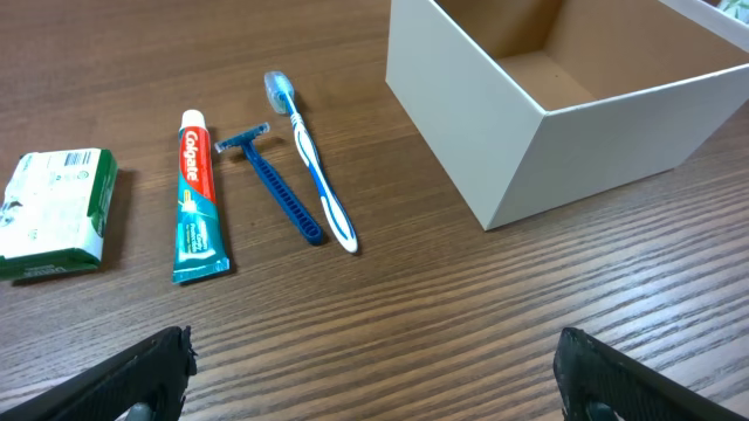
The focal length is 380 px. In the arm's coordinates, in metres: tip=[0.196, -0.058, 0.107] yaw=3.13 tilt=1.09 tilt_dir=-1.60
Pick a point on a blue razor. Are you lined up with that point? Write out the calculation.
Blue razor: pixel (300, 216)
Spot straight below the gripper: (365, 418)
Error right in the image ≈ -0.046 m
Error up in the image ≈ 0.119 m
Image right, in the arm's axes = (cos(yaw), sin(yaw)) = (cos(3.13), sin(3.13)) = (-1.000, 0.012)
Image up, in the arm's axes = (-sin(yaw), cos(yaw)) = (-0.012, -1.000)
Move = error right × image right + error up × image up = -0.046 × (-1.000, 0.012) + 0.119 × (-0.012, -1.000) = (0.045, -0.120) m
Goal = tip + move = (0.196, -0.058) + (0.045, -0.120) = (0.241, -0.178) m
Distance to move = √(0.045² + (-0.120)²) = 0.128 m
Lined up (within 0.02 m)? 0.128 ≥ 0.02, so no
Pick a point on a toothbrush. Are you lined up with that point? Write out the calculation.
Toothbrush: pixel (279, 88)
Spot straight below the gripper: (365, 418)
Error right in the image ≈ -0.077 m
Error up in the image ≈ 0.239 m
Image right, in the arm's axes = (cos(yaw), sin(yaw)) = (cos(3.13), sin(3.13)) = (-1.000, 0.012)
Image up, in the arm's axes = (-sin(yaw), cos(yaw)) = (-0.012, -1.000)
Move = error right × image right + error up × image up = -0.077 × (-1.000, 0.012) + 0.239 × (-0.012, -1.000) = (0.074, -0.240) m
Goal = tip + move = (0.196, -0.058) + (0.074, -0.240) = (0.270, -0.298) m
Distance to move = √(0.074² + (-0.240)²) = 0.251 m
Lined up (within 0.02 m)? 0.251 ≥ 0.02, so no
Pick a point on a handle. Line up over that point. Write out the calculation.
Handle: pixel (336, 215)
Spot straight below the gripper: (365, 418)
Error right in the image ≈ -0.022 m
Error up in the image ≈ 0.120 m
Image right, in the arm's axes = (cos(yaw), sin(yaw)) = (cos(3.13), sin(3.13)) = (-1.000, 0.012)
Image up, in the arm's axes = (-sin(yaw), cos(yaw)) = (-0.012, -1.000)
Move = error right × image right + error up × image up = -0.022 × (-1.000, 0.012) + 0.120 × (-0.012, -1.000) = (0.021, -0.120) m
Goal = tip + move = (0.196, -0.058) + (0.021, -0.120) = (0.217, -0.178) m
Distance to move = √(0.021² + (-0.120)²) = 0.122 m
Lined up before moving (within 0.02 m)? 0.122 ≥ 0.02, so no
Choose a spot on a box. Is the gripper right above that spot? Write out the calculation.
Box: pixel (61, 186)
Spot straight below the gripper: (365, 418)
Error right in the image ≈ -0.197 m
Error up in the image ≈ 0.126 m
Image right, in the arm's axes = (cos(yaw), sin(yaw)) = (cos(3.13), sin(3.13)) = (-1.000, 0.012)
Image up, in the arm's axes = (-sin(yaw), cos(yaw)) = (-0.012, -1.000)
Move = error right × image right + error up × image up = -0.197 × (-1.000, 0.012) + 0.126 × (-0.012, -1.000) = (0.195, -0.128) m
Goal = tip + move = (0.196, -0.058) + (0.195, -0.128) = (0.391, -0.186) m
Distance to move = √(0.195² + (-0.128)²) = 0.233 m
Lined up (within 0.02 m)? 0.233 ≥ 0.02, so no
